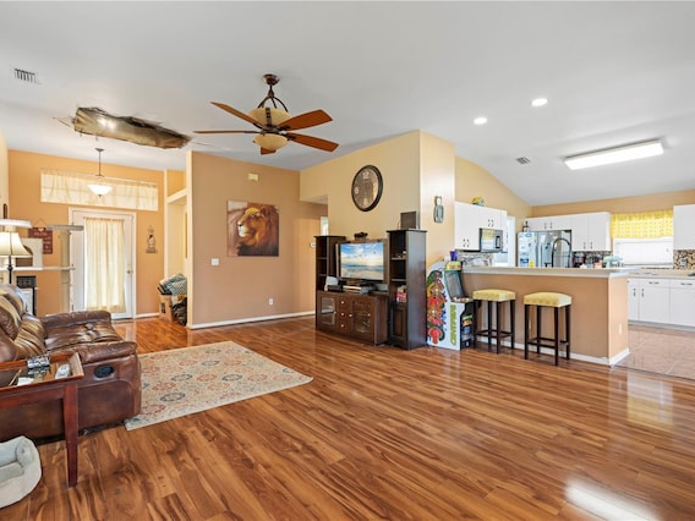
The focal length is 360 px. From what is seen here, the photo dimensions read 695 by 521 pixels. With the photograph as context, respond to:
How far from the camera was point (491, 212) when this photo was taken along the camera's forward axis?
6.62 meters

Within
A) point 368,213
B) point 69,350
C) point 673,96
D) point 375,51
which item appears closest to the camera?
point 69,350

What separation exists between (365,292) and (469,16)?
142 inches

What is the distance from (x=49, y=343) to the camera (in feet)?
10.9

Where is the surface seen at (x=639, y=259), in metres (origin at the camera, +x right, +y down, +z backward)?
(5.66, -0.01, -6.85)

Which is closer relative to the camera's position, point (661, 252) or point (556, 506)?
point (556, 506)

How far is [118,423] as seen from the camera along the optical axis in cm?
273

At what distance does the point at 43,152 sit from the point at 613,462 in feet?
27.6

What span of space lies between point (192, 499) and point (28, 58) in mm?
3894

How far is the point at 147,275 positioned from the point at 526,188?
7.99 m

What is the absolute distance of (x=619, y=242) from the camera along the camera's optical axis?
23.0 ft

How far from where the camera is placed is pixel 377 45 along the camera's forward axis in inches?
119

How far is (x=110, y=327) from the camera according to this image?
400 centimetres

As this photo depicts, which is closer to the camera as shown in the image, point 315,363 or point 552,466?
point 552,466

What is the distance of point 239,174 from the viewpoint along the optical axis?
21.9 feet

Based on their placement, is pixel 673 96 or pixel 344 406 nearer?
pixel 344 406

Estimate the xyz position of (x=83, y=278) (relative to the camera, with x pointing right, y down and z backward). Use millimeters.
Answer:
(-4871, 329, -6938)

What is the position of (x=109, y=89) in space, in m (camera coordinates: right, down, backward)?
(-2.46, -1.77, -3.88)

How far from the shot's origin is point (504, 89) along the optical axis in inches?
148

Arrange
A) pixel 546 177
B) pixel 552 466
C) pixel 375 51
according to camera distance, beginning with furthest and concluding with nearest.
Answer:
1. pixel 546 177
2. pixel 375 51
3. pixel 552 466

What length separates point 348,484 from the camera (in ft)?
6.41

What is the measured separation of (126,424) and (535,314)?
14.8 ft

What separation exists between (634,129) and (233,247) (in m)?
6.38
